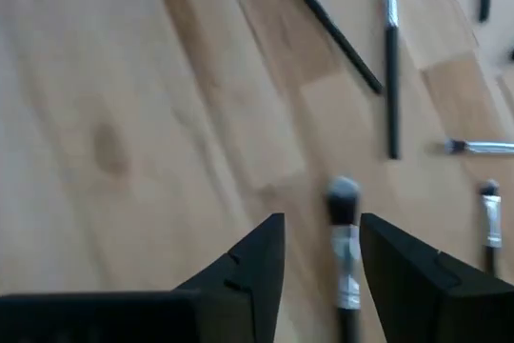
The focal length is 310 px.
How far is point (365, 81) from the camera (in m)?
0.191
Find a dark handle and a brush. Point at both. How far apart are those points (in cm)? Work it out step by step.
Dark handle: pixel (392, 104), depth ~ 18.7 cm
Brush: pixel (344, 189), depth ~ 18.3 cm
Gap in the image plane ~ 6.0 cm
Depth gap = 18.7 - 18.3 = 0.4 cm
Total distance = sqrt(gap in the image plane**2 + depth gap**2) = sqrt(6.0**2 + 0.4**2) = 6.0 cm
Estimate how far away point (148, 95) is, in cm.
18.8
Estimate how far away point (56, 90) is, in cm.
18.7
